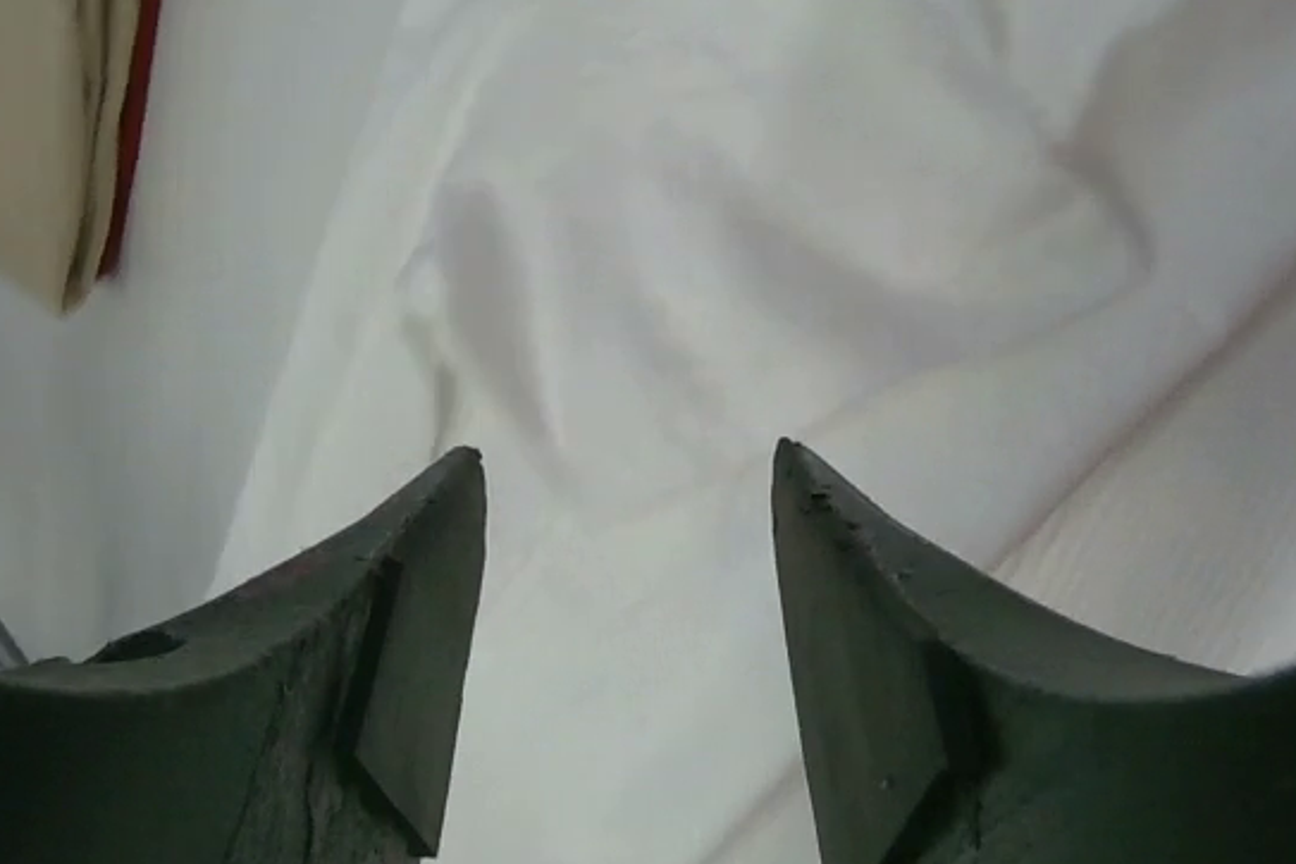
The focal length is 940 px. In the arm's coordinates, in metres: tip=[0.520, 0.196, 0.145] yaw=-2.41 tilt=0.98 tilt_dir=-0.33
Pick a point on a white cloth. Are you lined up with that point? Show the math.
White cloth: at (779, 39)
Going straight down, the gripper lands at: (904, 395)
Gap right in the picture ≈ -0.037 m
Gap up in the picture ≈ 0.096 m
Picture right, in the arm's axes = (cos(yaw), sin(yaw)) = (cos(-2.41), sin(-2.41)) = (-0.744, -0.668)
Picture up, in the arm's axes = (-sin(yaw), cos(yaw)) = (0.668, -0.744)
Move = gap right · picture right + gap up · picture up = -0.037 · (-0.744, -0.668) + 0.096 · (0.668, -0.744) = (0.092, -0.047) m
New position = tip + move = (0.520, 0.196) + (0.092, -0.047) = (0.612, 0.149) m
Distance to move = √(0.092² + (-0.047)²) = 0.103 m
Lined up (within 0.02 m)? 0.103 ≥ 0.02, so no
